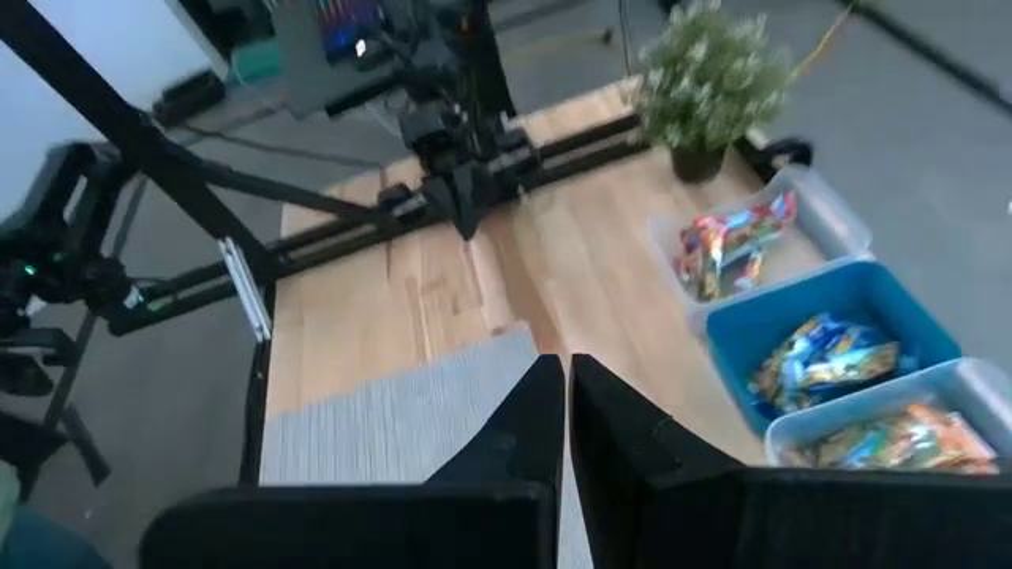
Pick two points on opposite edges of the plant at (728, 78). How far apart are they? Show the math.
Actual size ≈ 15.2 cm
Edge pixels: (648, 67), (783, 87)
Size in pixels = sqrt((783 - 648)^2 + (87 - 67)^2) = 136 px
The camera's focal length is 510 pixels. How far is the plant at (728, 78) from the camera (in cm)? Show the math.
Depth = focal length * actual size / size in pixels = 510 * 15.2 / 136 = 57.0 cm
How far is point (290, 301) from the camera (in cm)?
78.7
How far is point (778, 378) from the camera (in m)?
0.502
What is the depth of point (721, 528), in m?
0.041
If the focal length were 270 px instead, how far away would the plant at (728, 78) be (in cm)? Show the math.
Depth = focal length * actual size / size in pixels = 270 * 15.2 / 136 = 30.2 cm
